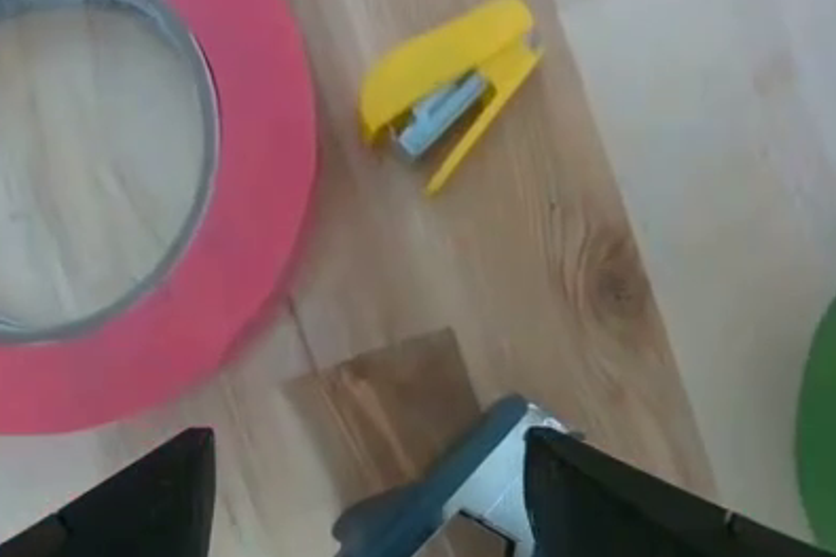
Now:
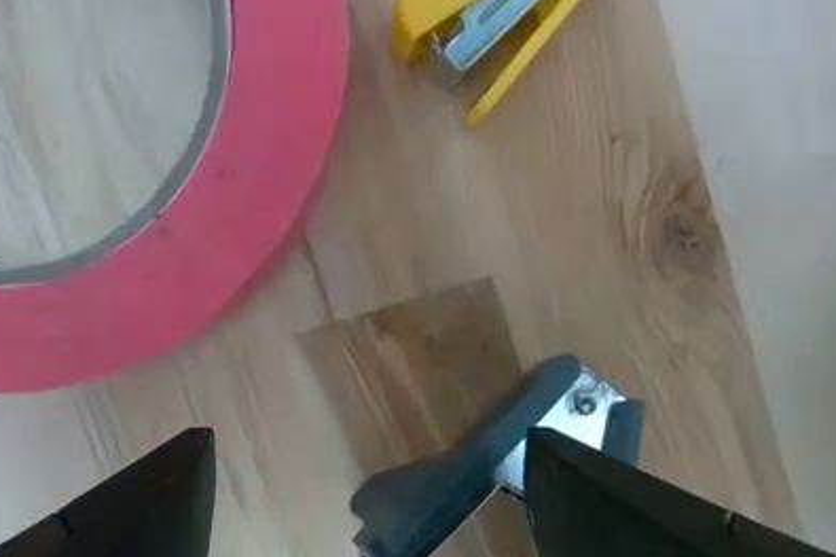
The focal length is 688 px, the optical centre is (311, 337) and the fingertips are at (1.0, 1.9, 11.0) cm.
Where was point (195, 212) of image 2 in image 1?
[193, 277]
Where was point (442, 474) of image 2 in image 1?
[411, 499]
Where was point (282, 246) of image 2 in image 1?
[268, 305]
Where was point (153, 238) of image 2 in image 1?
[158, 300]
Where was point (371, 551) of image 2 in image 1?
out of view
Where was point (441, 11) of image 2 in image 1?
[396, 107]
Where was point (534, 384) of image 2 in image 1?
[489, 421]
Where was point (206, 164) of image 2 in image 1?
[201, 235]
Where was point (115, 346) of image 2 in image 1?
[125, 393]
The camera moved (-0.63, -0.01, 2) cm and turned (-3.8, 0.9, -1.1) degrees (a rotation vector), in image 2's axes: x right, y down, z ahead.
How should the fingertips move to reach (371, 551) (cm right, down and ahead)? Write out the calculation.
Same point in image 1: out of view, so can't triangulate
Depth by eye ≈ 11.3 cm
Right of the camera = (x − centre x) × depth / focal length = (371 − 311) × 11.3 / 688 = 1.0 cm
Down from the camera = (y − centre y) × depth / focal length = (551 − 337) × 11.3 / 688 = 3.5 cm
Offset = (right, down, depth) − fingertips = (1.0, 3.5, 11.3) − (1.0, 1.9, 11.0) = (0.0, 1.6, 0.3) cm
Between the fingers? maybe
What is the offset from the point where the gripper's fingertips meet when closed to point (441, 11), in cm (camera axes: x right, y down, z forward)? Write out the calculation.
Same point in image 1: (396, 107)
Lens distortion: small
Corrected for the turn = (396, 107) rotated by (3.8, -0.9, 1.1) degrees = (392, 57)
Disparity in x = 392 − 441 = -49 px
Pixels from centre = 392 − 311 = 81 px
Depth = (focal length × move right − pixels from centre × move ahead) / disparity = (688 × (-0.63) − 81 × 2) / (-49) = (-433.44 − 162) / (-49) = -595.44 / (-49) = 12.2 cm
Right of the camera = (x − centre x) × depth / focal length = (441 − 311) × 12.2 / 688 = 2.3 cm
Down from the camera = (y − centre y) × depth / focal length = (11 − 337) × 12.2 / 688 = -5.8 cm
Offset = (right, down, depth) − fingertips = (2.3, -5.8, 12.2) − (1.0, 1.9, 11.0) = (1.3, -7.7, 1.2) cm
Between the fingers? no
